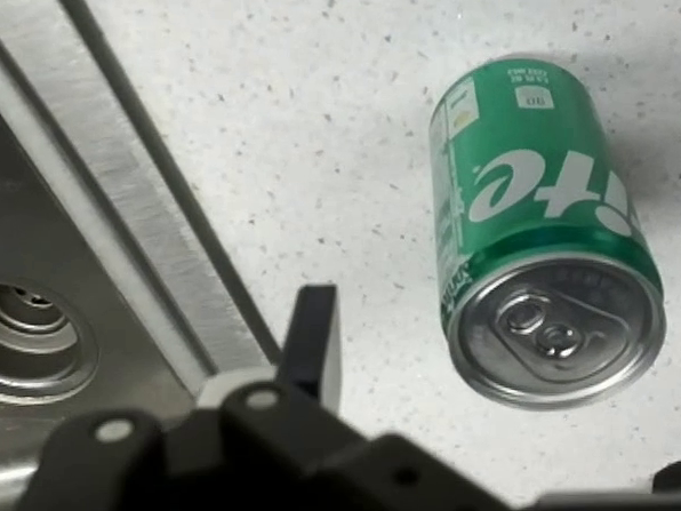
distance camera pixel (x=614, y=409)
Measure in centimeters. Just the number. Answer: 37.4
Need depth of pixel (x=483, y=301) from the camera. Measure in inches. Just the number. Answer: 7.9
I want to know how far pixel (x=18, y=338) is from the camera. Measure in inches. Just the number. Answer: 23.0
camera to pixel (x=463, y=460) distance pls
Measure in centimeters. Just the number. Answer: 40.1
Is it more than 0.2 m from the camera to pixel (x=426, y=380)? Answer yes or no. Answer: Yes.
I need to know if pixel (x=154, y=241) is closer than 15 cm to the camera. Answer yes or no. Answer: No.
